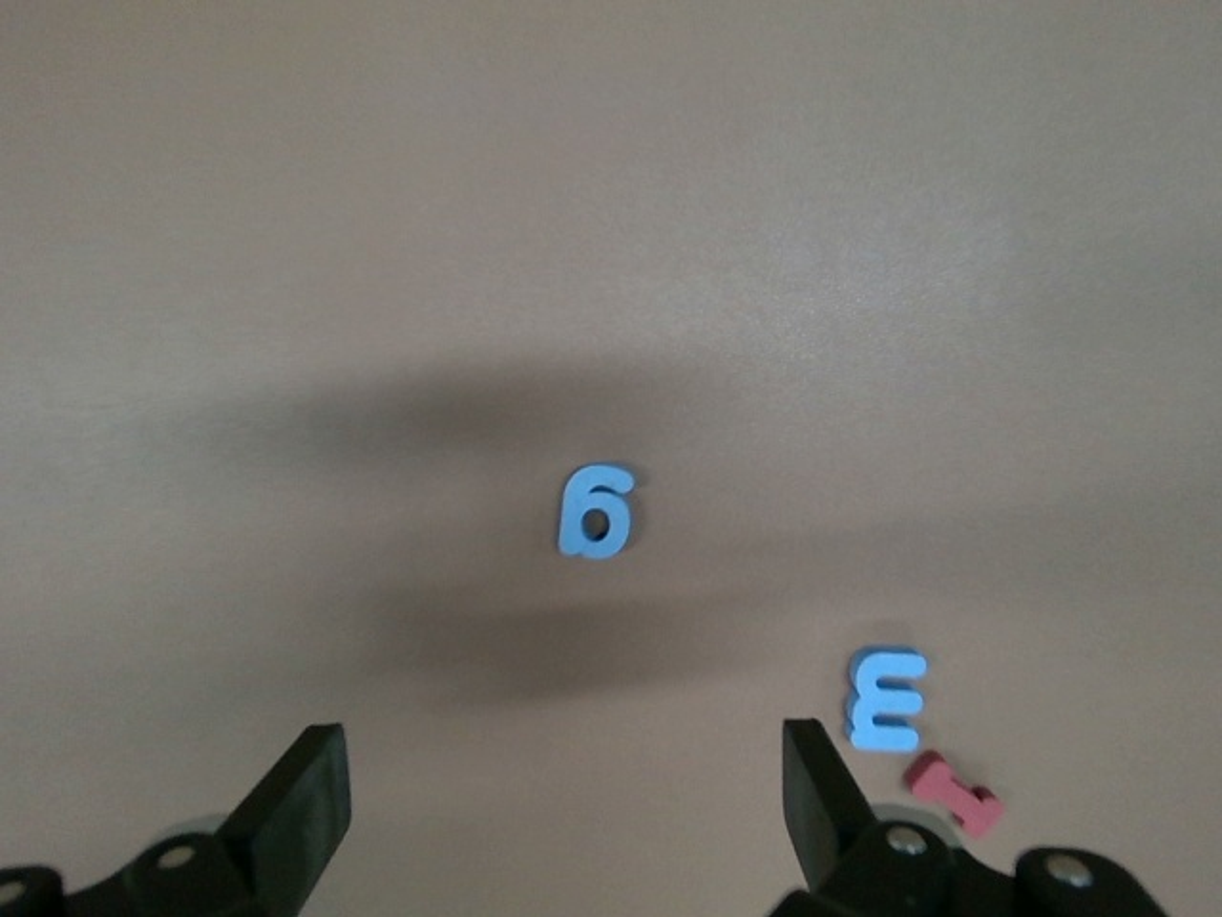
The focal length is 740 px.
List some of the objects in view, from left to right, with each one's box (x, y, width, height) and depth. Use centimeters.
- blue letter E: [558, 464, 78, 96]; 26.0 cm
- blue letter E: [846, 646, 82, 107]; 26.4 cm
- red bone-shaped piece: [905, 751, 99, 86]; 26.9 cm

